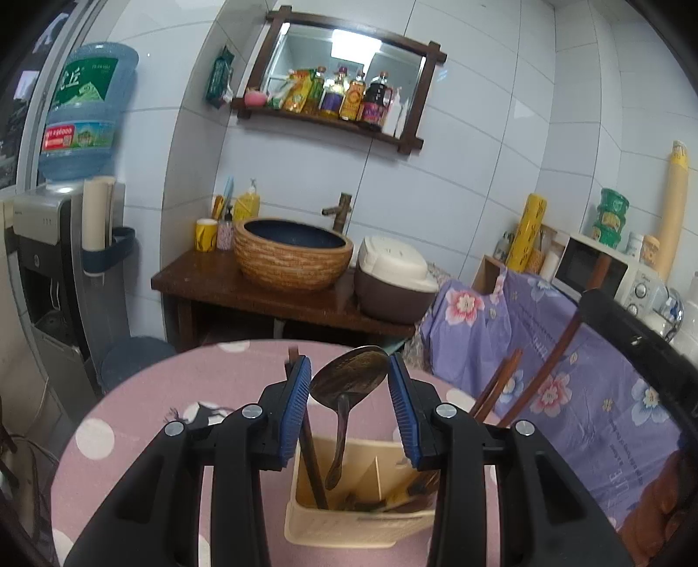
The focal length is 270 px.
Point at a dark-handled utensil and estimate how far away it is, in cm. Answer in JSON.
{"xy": [345, 380], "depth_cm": 11.8}
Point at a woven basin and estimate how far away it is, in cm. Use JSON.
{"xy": [282, 254], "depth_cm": 67.2}
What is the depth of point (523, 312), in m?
0.899
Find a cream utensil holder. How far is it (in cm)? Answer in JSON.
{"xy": [376, 467], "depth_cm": 20.0}
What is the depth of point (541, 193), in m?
1.046
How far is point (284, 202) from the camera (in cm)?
101.9
